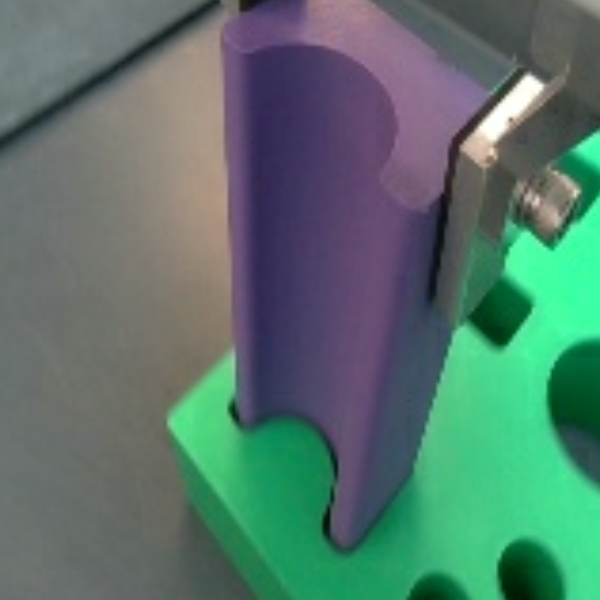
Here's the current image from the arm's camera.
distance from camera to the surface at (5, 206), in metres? approximately 0.334 metres
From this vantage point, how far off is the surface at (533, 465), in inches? approximately 7.9 inches
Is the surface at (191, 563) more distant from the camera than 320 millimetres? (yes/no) no
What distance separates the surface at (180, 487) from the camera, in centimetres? approximately 25.4 centimetres
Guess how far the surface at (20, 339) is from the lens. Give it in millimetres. approximately 291 millimetres
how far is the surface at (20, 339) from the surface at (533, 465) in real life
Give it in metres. approximately 0.234 metres
